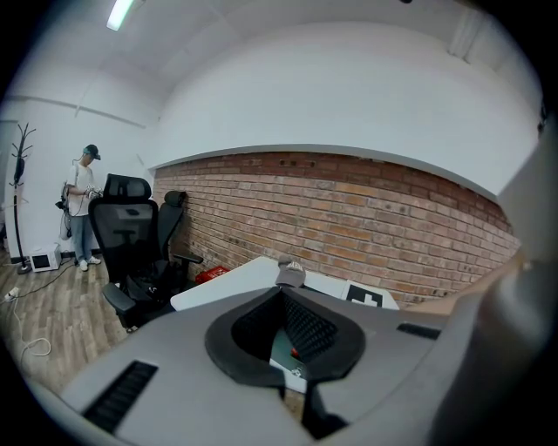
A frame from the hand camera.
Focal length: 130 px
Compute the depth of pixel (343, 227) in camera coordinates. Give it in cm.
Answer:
68 cm.
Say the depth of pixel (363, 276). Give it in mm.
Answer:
637 mm.
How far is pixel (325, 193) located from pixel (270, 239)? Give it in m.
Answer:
0.44 m.
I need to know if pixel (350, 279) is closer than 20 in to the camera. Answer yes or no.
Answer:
No.
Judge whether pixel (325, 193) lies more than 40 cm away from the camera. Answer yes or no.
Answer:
Yes.
